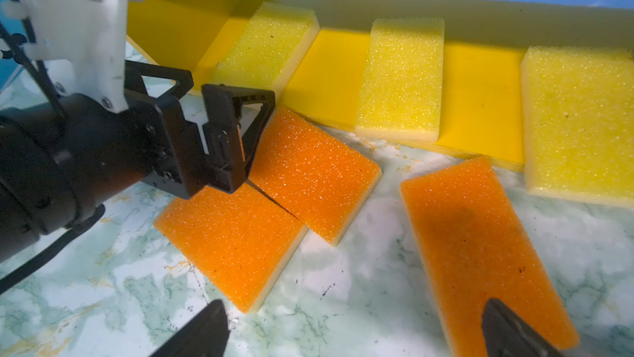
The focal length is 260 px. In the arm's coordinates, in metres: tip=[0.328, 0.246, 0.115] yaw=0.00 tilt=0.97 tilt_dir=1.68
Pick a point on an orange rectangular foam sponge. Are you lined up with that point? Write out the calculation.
Orange rectangular foam sponge: pixel (480, 260)
Where the gripper would land if lowered straight down: (368, 316)
Error right in the picture ≈ 0.076 m
Error up in the picture ≈ 0.031 m
Picture right, in the arm's axes = (cos(yaw), sin(yaw)) = (cos(0.00), sin(0.00)) = (1.000, 0.000)
Picture up, in the arm's axes = (-sin(yaw), cos(yaw)) = (0.000, 1.000)
Move = error right × picture right + error up × picture up = 0.076 × (1.000, 0.000) + 0.031 × (0.000, 1.000) = (0.076, 0.031) m
Target = tip + move = (0.328, 0.246) + (0.076, 0.031) = (0.404, 0.277) m
Distance to move = √(0.076² + 0.031²) = 0.082 m
Lined up (within 0.02 m)? 0.082 ≥ 0.02, so no
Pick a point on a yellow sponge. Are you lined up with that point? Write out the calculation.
Yellow sponge: pixel (261, 62)
Where the gripper would land if lowered straight down: (368, 316)
Error right in the picture ≈ -0.097 m
Error up in the picture ≈ 0.208 m
Picture right, in the arm's axes = (cos(yaw), sin(yaw)) = (cos(0.00), sin(0.00)) = (1.000, 0.000)
Picture up, in the arm's axes = (-sin(yaw), cos(yaw)) = (0.000, 1.000)
Move = error right × picture right + error up × picture up = -0.097 × (1.000, 0.000) + 0.208 × (0.000, 1.000) = (-0.097, 0.208) m
Target = tip + move = (0.328, 0.246) + (-0.097, 0.208) = (0.231, 0.454) m
Distance to move = √((-0.097)² + 0.208²) = 0.230 m
Lined up (within 0.02 m)? 0.230 ≥ 0.02, so no
